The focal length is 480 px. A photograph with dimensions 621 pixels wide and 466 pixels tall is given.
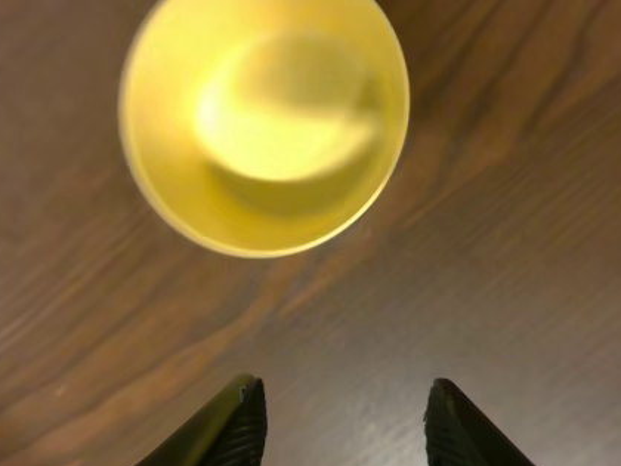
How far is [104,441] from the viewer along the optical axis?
268mm

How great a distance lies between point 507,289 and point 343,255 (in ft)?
0.253

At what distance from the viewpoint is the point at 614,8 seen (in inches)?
7.72

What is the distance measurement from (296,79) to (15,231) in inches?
7.01

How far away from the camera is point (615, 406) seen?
7.98 inches

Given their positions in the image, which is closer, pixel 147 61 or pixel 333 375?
pixel 147 61

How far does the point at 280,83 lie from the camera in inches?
9.18

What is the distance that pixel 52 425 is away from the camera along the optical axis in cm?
27.6

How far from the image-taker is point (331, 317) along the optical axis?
23.3 cm

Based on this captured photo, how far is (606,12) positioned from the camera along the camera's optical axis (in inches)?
7.75

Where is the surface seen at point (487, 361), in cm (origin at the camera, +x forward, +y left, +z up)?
(21.6, -8.2, -5.9)

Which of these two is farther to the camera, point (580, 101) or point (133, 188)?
point (133, 188)

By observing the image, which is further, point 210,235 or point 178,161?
point 178,161

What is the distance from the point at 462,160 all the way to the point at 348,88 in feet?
0.206

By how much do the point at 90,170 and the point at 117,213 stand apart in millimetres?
27

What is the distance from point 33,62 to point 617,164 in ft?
0.970

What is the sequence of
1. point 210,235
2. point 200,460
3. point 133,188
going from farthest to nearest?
1. point 133,188
2. point 210,235
3. point 200,460

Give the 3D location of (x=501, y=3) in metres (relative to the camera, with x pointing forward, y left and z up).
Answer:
(0.207, -0.085, 0.101)

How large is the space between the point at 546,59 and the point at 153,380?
248 millimetres

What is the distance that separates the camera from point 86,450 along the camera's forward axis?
0.889 feet

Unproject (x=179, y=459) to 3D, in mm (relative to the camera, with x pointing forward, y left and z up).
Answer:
(67, 18, -31)

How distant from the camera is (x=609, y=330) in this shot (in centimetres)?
20.2

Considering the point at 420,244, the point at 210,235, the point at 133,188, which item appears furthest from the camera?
the point at 133,188
